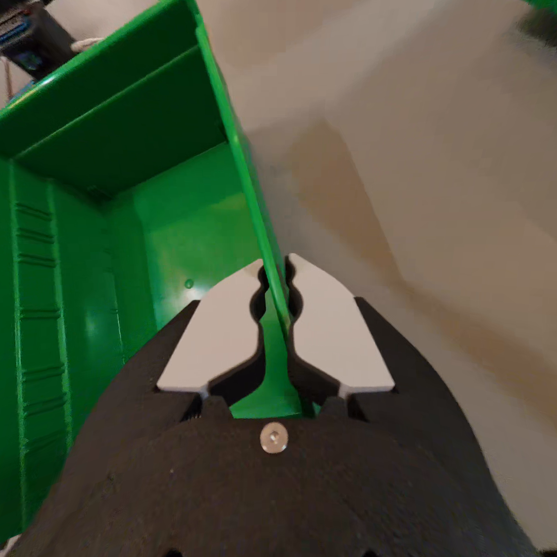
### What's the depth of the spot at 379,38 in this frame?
About 211 mm.

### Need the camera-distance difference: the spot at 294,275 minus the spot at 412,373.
About 44 mm.

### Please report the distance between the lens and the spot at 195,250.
About 232 mm.

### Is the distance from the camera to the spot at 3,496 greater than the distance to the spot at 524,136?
Nope.

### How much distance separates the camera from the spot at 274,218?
About 216 mm.

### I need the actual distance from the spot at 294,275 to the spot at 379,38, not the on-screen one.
About 251 mm.

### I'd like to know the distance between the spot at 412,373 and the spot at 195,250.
About 212 mm.

